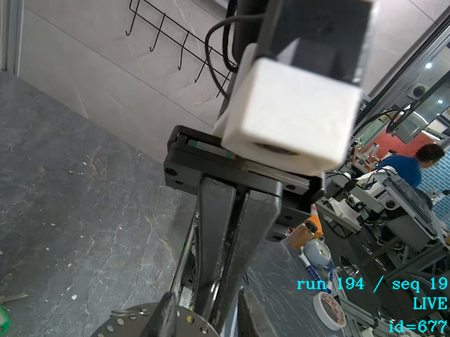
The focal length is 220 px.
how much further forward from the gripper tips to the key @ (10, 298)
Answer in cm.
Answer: Estimated 15.7 centimeters.
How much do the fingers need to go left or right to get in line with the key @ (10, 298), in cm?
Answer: Best guess: 28.7 centimeters to the left.
